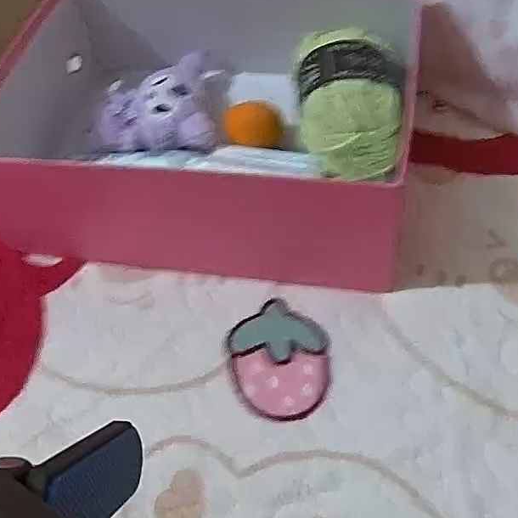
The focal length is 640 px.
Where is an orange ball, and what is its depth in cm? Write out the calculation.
Position in the image: (248, 123)
Edge pixels: (222, 124), (282, 124)
Span in pixels = 282 − 222 = 60 px
True span ≈ 4.4 cm
Distance from the camera = focal length × true span ÷ span in pixels = 640 × 4.4 ÷ 60 = 46.9 cm
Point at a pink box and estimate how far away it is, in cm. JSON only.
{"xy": [130, 23], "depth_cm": 47.1}
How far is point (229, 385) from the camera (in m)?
0.36
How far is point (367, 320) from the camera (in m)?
0.39
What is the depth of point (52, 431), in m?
0.35
